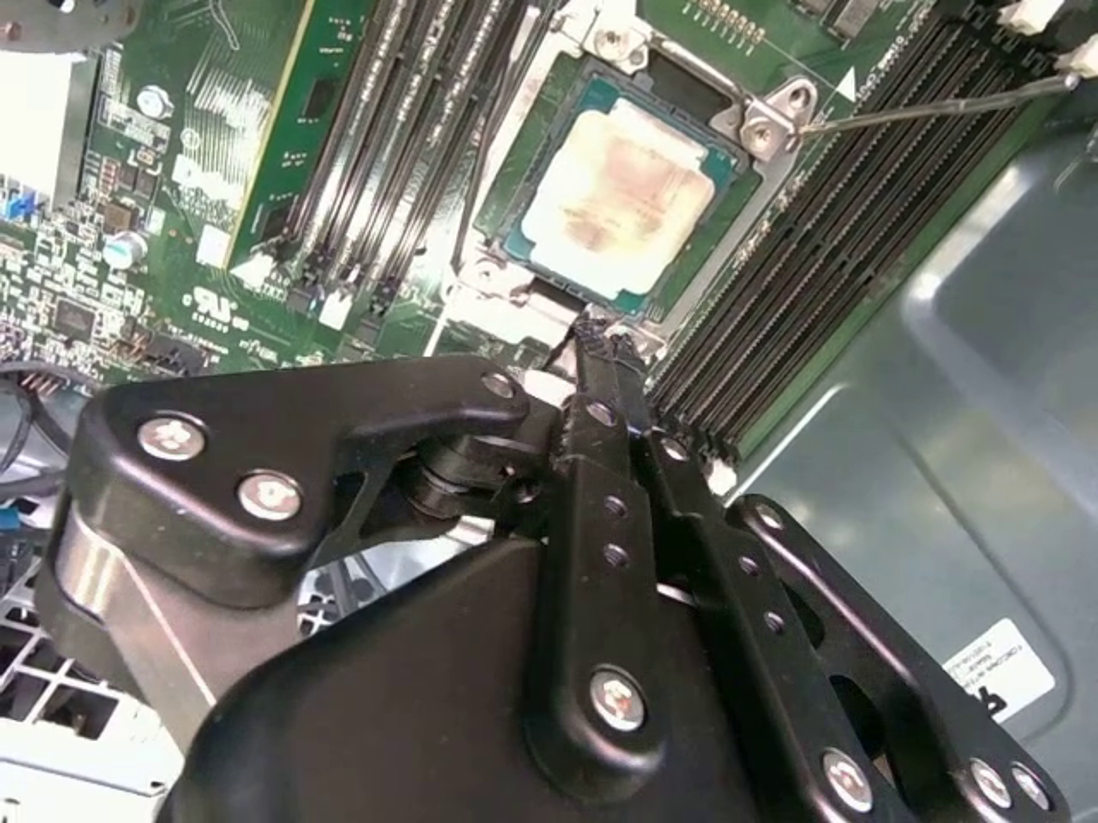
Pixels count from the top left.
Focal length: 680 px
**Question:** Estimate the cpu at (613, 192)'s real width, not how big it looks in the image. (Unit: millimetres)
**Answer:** ~44 mm

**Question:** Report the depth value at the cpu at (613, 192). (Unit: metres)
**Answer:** ~0.184 m

